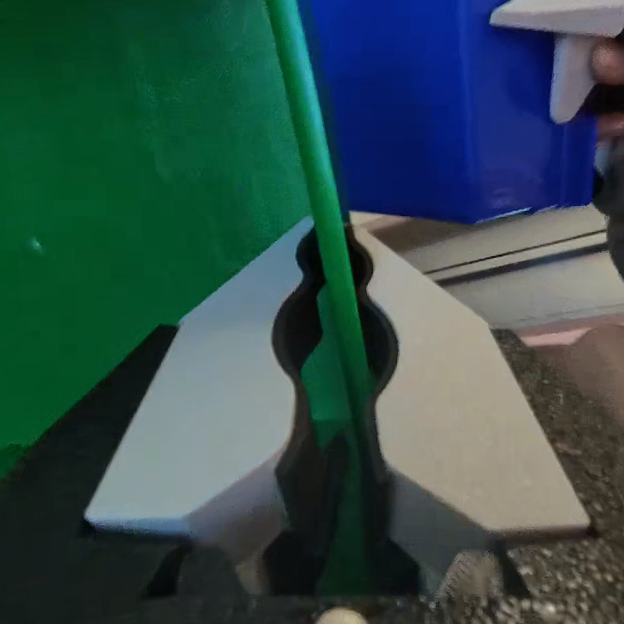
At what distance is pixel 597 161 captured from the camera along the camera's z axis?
0.31 meters

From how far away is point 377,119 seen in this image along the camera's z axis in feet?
0.87

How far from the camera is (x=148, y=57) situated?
17.7cm

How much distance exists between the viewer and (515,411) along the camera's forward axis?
79 millimetres

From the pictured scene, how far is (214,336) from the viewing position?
0.10 m

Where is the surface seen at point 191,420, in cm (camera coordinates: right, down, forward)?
(-1.8, 1.6, 7.9)

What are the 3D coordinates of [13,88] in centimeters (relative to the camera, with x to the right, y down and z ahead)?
(-10.9, -8.3, 19.1)

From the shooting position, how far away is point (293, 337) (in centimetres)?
10.1

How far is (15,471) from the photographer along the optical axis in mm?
73

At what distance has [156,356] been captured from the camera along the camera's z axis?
91mm

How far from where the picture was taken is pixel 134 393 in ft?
0.28
